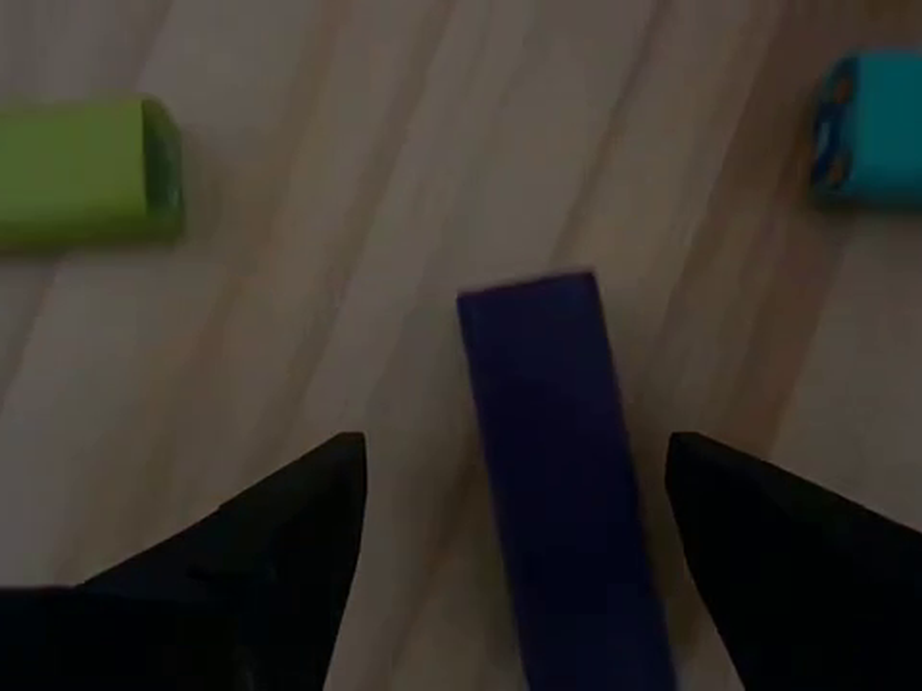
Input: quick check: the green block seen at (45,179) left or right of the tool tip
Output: Left, judging by the image.
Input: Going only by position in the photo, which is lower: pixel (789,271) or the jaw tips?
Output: In the photo, the jaw tips appear lower than pixel (789,271).
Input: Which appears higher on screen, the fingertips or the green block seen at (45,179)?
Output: The green block seen at (45,179) is higher in the frame.
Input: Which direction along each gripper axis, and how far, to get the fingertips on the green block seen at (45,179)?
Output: Shift 3.2 inches left, 1.8 inches up and 0.6 inches forward.
